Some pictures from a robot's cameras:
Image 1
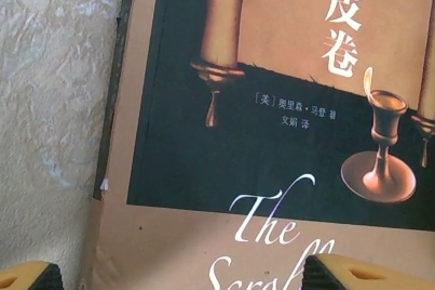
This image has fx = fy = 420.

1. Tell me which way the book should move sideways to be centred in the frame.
Left.
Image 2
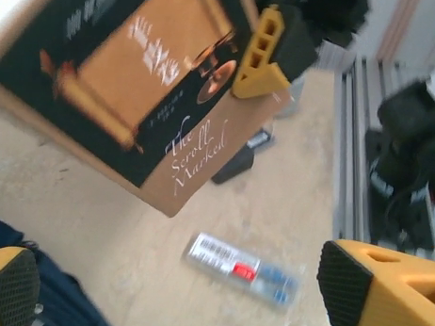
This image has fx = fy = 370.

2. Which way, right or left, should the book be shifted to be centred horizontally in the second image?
Right.
